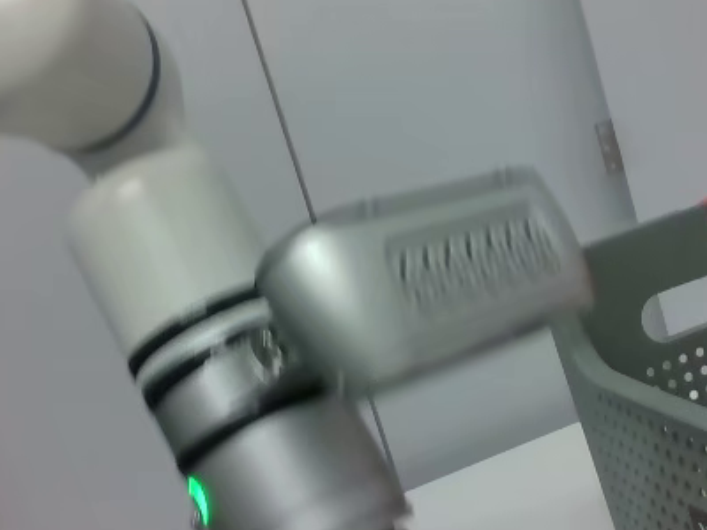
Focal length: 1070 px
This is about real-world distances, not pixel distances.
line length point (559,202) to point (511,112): 85 mm.
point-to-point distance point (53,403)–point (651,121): 514 mm.
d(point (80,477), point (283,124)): 316 mm.
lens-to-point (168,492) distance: 839 mm.
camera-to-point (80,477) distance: 824 mm.
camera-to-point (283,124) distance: 843 mm.
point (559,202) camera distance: 889 mm.
